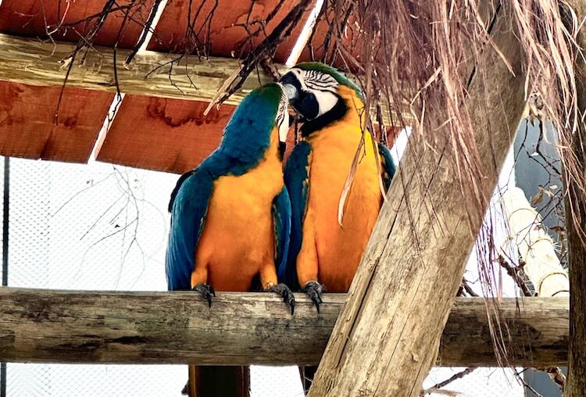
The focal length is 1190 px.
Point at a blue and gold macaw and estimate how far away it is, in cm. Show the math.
Pixel: (327, 182)
Opposite edges: (306, 388), (330, 67)
Size in the image = sqrt((330 - 306)**2 + (388 - 67)**2) = 322 px
Actual size ~ 50.0 cm
Distance = focal length * actual size / size in the image = 1190 * 50.0 / 322 = 184.8 cm
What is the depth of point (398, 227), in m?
1.473
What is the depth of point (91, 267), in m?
2.168
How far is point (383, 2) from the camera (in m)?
1.426
